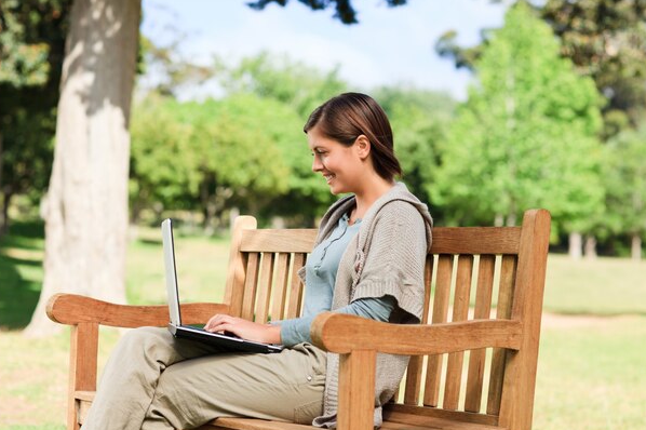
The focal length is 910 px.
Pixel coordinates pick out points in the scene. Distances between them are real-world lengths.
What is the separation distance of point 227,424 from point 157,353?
328 millimetres

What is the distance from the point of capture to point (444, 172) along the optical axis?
38.3m

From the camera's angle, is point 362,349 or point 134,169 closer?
point 362,349

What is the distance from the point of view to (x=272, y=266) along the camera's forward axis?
163 inches

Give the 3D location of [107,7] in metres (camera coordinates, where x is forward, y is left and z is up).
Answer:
(9.01, 2.13, 2.05)

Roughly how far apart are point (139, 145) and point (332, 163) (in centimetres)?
3544

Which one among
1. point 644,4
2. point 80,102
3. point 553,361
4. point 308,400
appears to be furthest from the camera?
point 644,4

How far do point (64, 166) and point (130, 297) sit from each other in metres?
5.12

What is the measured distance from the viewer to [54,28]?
17.0 metres

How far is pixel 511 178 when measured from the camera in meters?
35.2

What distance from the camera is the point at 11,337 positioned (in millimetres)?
9709

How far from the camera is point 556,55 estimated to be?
34.4 m

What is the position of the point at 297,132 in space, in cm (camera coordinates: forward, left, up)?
(5152, 143, 466)

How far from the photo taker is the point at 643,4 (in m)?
15.4

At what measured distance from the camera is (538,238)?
3.10 meters

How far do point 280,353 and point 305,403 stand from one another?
186 mm

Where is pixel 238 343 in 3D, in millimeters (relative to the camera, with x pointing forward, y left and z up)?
(3008, 280, -422)

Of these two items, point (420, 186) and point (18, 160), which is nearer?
point (18, 160)

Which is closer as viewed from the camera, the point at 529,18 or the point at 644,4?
the point at 644,4

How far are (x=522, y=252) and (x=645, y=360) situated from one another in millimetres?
8848

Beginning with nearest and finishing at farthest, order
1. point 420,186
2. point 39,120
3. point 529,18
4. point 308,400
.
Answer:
point 308,400, point 39,120, point 529,18, point 420,186

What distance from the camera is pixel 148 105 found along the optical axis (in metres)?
43.1

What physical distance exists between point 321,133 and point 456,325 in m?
0.87
